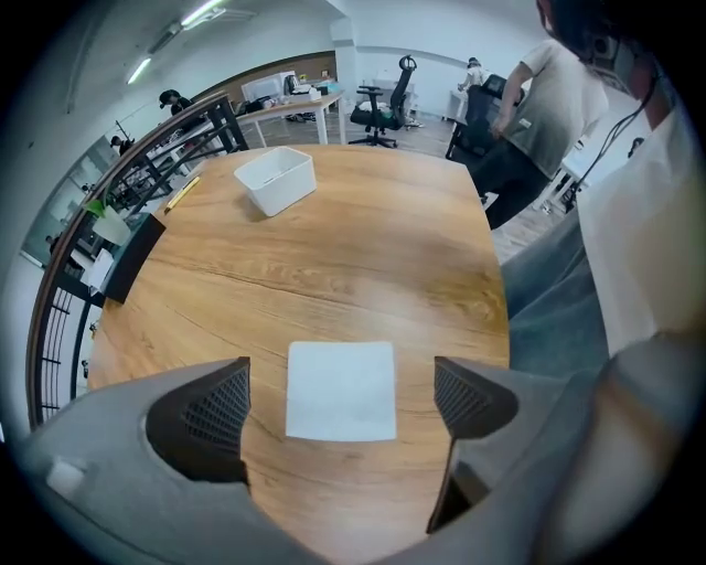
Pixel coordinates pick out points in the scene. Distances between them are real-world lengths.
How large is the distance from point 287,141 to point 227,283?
300.6 cm

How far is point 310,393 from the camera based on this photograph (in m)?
0.129

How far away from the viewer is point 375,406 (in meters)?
0.126

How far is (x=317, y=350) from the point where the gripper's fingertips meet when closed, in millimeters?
52

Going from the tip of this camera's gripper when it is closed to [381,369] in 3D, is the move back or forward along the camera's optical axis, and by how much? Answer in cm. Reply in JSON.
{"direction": "forward", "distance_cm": 3.0}

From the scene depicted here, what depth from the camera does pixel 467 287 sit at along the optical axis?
0.223m

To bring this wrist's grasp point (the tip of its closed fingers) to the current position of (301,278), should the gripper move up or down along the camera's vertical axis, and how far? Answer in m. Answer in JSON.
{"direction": "up", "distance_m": 0.056}

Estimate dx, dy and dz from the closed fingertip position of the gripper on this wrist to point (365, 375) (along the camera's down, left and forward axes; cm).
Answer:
(3.2, -0.7, 2.8)

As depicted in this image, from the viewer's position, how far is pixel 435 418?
0.154 m

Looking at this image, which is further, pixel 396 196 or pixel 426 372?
pixel 396 196

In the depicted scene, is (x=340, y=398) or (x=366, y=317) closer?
(x=340, y=398)

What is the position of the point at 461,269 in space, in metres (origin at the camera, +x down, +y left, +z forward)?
(-0.017, -0.179, 0.236)

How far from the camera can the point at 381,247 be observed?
0.839 ft

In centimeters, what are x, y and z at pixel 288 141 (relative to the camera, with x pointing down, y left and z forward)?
(-220.1, 95.3, 211.9)

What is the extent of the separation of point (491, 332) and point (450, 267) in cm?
11.6

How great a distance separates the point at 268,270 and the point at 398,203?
0.863ft

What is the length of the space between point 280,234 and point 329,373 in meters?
0.235

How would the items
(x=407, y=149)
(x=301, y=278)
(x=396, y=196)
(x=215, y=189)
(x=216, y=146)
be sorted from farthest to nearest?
(x=407, y=149), (x=216, y=146), (x=215, y=189), (x=396, y=196), (x=301, y=278)

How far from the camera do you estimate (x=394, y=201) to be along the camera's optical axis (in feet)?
0.987

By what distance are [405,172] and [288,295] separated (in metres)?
0.373

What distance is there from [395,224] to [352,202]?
9.4cm

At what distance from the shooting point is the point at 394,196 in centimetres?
30.7

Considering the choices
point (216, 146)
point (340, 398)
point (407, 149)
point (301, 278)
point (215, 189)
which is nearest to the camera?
point (340, 398)

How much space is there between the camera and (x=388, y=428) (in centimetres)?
11.5

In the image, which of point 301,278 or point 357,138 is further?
point 357,138

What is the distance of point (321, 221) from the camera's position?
0.927 feet

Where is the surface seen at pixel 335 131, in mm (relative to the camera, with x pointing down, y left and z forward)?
(-2428, 208, 2196)
